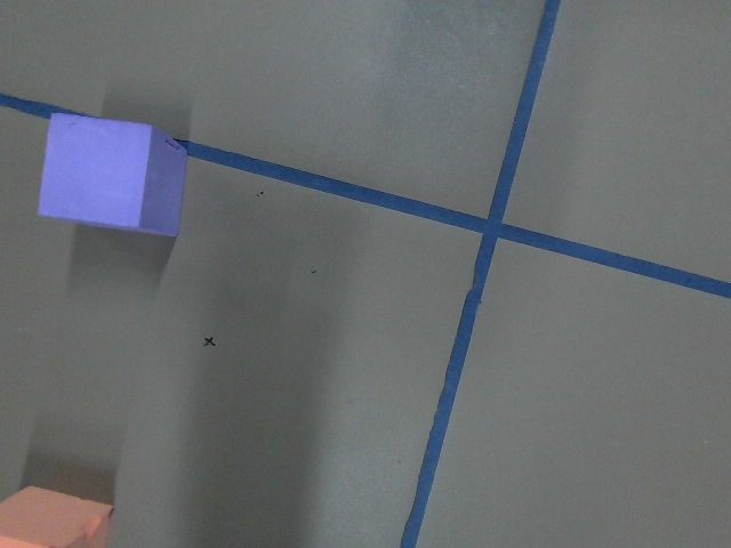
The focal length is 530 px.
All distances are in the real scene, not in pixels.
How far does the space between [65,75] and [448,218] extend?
281mm

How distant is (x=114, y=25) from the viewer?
1.194ft

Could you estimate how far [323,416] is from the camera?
0.359 meters

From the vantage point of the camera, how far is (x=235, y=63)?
0.363 meters

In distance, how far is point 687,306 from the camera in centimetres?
36.1

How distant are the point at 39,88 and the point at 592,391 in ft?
1.420

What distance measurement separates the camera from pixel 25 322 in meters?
0.360

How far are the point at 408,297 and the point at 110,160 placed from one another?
20.2 centimetres

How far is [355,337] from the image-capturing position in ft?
1.181

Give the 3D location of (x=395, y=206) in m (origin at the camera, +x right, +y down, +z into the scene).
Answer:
(0.020, -0.045, 0.361)

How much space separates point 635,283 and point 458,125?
163 mm

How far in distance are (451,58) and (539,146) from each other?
86 millimetres

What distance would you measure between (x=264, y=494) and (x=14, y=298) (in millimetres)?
217

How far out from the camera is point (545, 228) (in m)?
0.362

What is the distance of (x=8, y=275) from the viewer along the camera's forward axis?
361mm

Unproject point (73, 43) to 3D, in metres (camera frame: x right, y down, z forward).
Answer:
(-0.203, -0.158, 0.364)

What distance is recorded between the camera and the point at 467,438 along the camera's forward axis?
35.9cm

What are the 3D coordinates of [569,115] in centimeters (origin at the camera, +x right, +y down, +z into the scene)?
(13.9, -10.8, 36.3)
